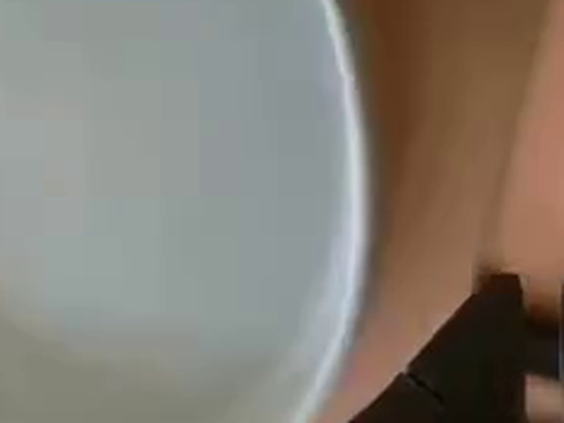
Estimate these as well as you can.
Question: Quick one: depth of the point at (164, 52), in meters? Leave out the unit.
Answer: 0.177

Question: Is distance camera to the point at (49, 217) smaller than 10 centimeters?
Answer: No.

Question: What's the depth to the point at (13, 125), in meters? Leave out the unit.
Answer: 0.200

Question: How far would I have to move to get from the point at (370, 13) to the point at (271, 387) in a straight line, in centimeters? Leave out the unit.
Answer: 16.3

